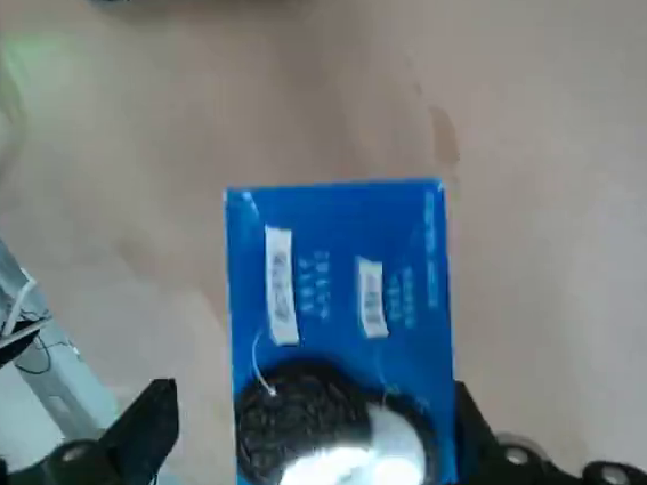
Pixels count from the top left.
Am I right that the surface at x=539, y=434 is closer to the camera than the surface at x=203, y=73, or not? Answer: No.
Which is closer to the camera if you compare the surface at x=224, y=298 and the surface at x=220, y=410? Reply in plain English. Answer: It looks like the surface at x=224, y=298 is nearer.
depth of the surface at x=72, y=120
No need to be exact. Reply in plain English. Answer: It's 562 millimeters away.
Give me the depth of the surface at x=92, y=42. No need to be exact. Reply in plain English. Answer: 502 millimeters, roughly.
